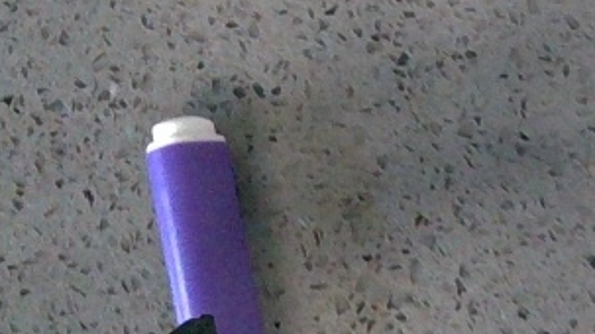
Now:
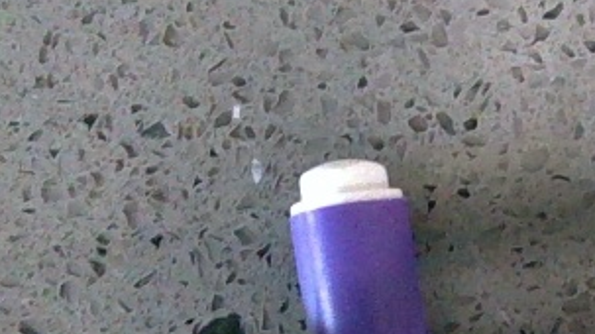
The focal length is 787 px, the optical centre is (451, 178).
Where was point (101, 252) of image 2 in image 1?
[19, 193]
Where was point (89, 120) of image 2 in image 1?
[7, 100]
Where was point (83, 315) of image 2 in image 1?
[8, 238]
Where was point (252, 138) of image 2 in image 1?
[124, 107]
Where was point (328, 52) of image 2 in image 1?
[176, 44]
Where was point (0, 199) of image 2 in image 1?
out of view
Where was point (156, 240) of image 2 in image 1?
[58, 183]
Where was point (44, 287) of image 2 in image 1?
out of view
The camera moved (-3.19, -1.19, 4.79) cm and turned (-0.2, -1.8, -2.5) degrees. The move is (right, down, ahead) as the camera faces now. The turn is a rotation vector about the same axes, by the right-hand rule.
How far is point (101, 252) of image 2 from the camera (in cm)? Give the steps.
In image 1: (19, 193)
Lens distortion: small
With the camera's turn undone = (19, 193) rotated by (0.2, 1.8, 2.5) degrees = (50, 172)
Parallax in y = 172 − 252 = -80 px
Pixels from centre = 172 − 178 = -6 px
Depth = (focal length × move down − pixels from centre × move ahead) ÷ parallax = (787 × (-1.19) − (-6) × 4.79) ÷ (-80) = (-936.53 − (-28.74)) ÷ (-80) = -907.79 ÷ (-80) = 11.3 cm
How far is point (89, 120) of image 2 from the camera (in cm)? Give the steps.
In image 1: (7, 100)
Lens distortion: small
With the camera's turn undone = (7, 100) rotated by (0.2, 1.8, 2.5) degrees = (43, 80)
Parallax in x = 43 − 89 = -46 px
Pixels from centre = 43 − 451 = -408 px
Depth = (focal length × move right − pixels from centre × move ahead) ÷ parallax = (787 × (-3.19) − (-408) × 4.79) ÷ (-46) = (-2510.53 − (-1954.32)) ÷ (-46) = -556.21 ÷ (-46) = 12.1 cm
